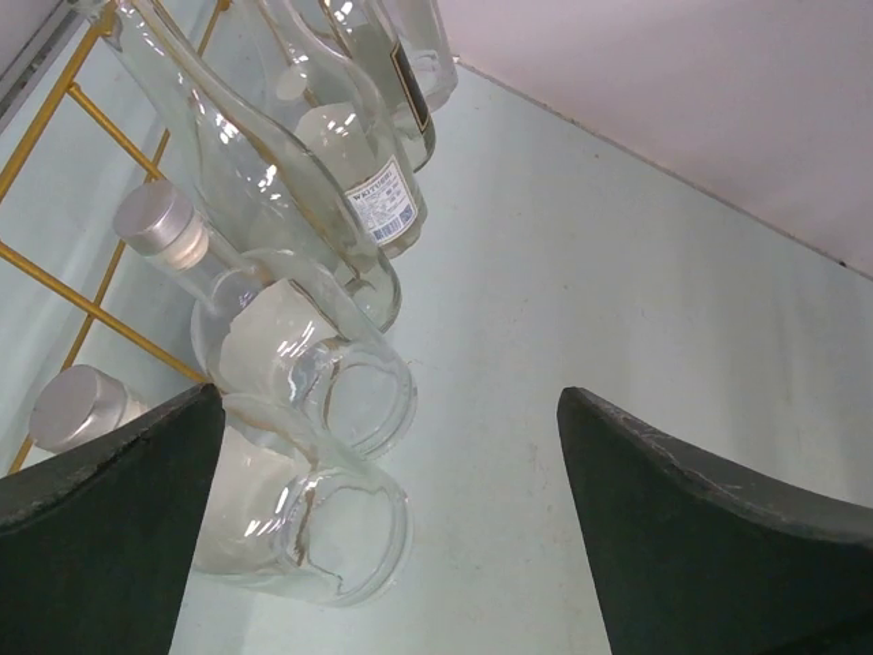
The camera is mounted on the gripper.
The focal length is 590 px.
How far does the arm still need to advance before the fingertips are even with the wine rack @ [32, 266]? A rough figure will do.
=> It's 3 in.
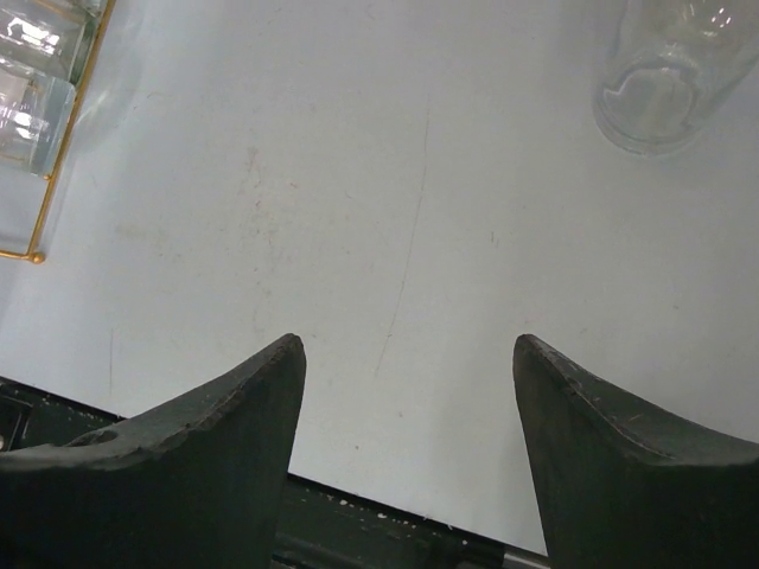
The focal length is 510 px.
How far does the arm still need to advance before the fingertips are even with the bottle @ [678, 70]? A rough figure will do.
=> It's 13 in.
